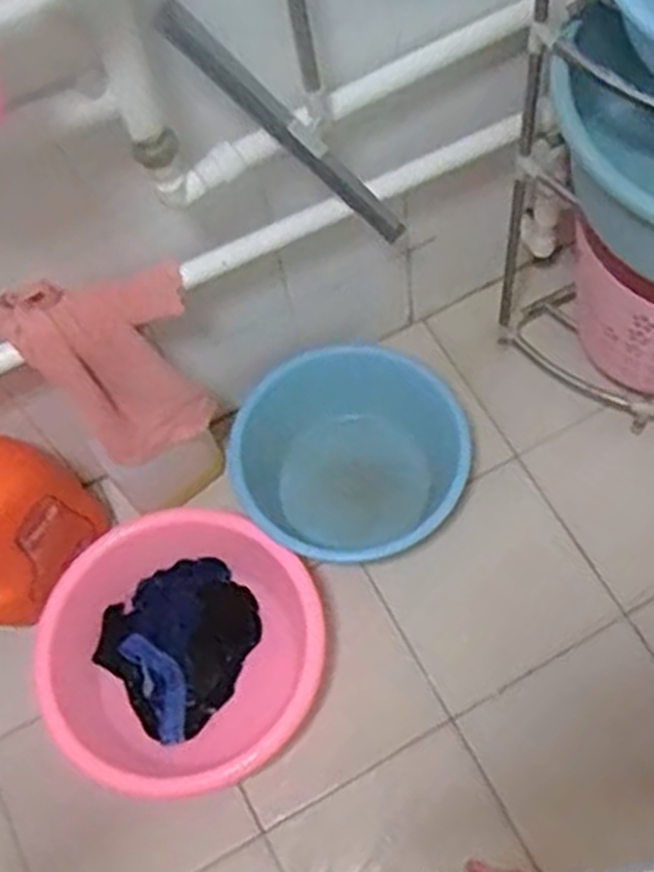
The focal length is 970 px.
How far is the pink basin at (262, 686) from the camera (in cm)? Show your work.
Edge pixels: (33, 652), (329, 652)
Real size ≈ 40.5 cm
Size in the image = 329 - 33 = 296 px
Depth = focal length × real size / size in the image = 970 × 40.5 / 296 = 132.7 cm
